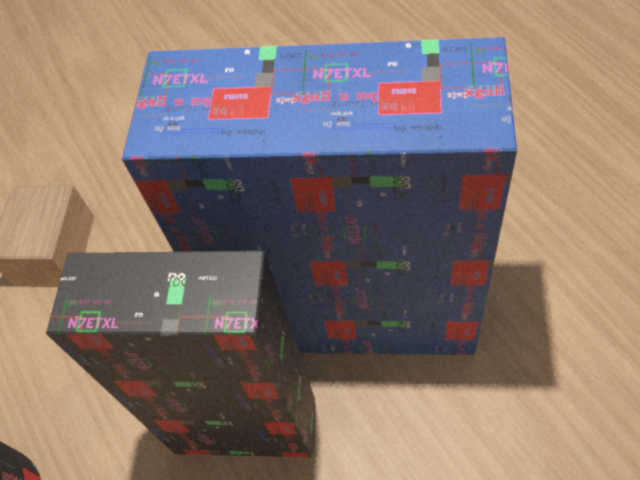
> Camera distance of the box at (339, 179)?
~28.9 cm
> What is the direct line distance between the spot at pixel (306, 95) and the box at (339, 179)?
~3.7 cm
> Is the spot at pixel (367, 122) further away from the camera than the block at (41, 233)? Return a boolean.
false
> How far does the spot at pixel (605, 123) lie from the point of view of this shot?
~52.1 cm
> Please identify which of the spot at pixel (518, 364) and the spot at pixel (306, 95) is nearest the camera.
the spot at pixel (306, 95)
